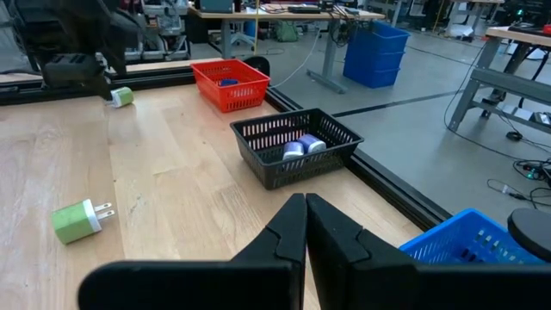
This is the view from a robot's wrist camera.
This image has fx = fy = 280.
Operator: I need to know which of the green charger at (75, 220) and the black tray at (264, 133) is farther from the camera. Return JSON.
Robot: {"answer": "black tray"}
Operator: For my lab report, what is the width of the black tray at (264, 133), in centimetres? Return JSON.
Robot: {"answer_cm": 15}
